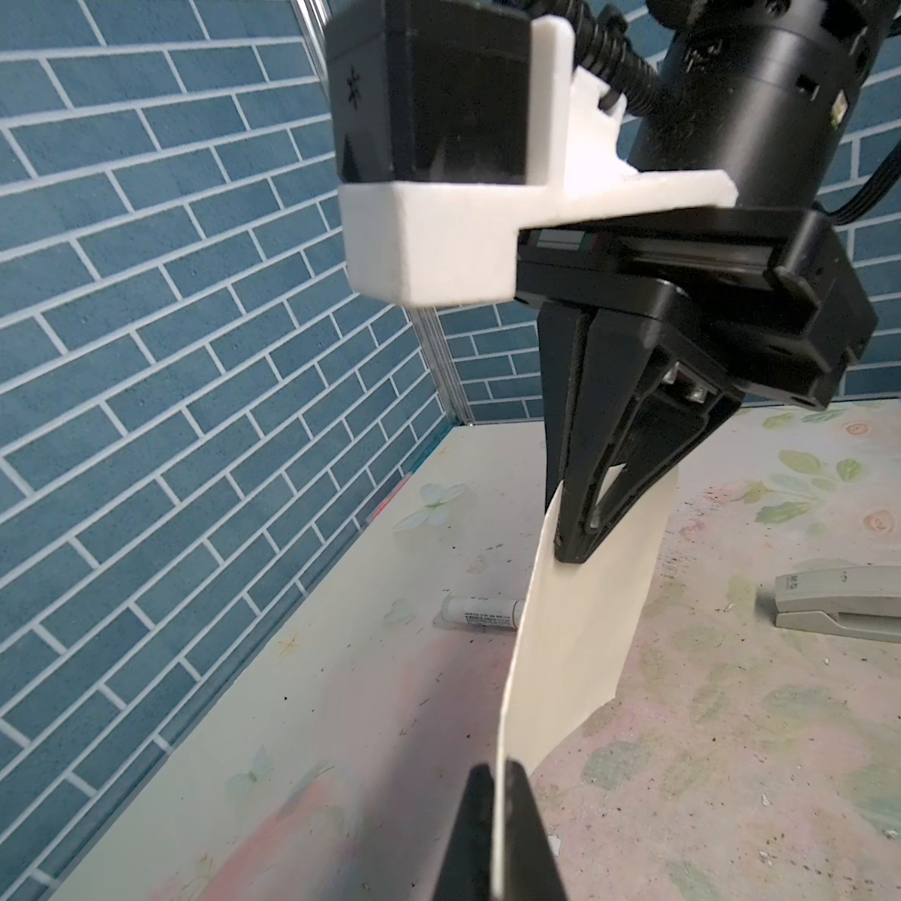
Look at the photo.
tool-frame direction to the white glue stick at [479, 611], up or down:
Down.
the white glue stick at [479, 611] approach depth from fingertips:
33.7 cm.
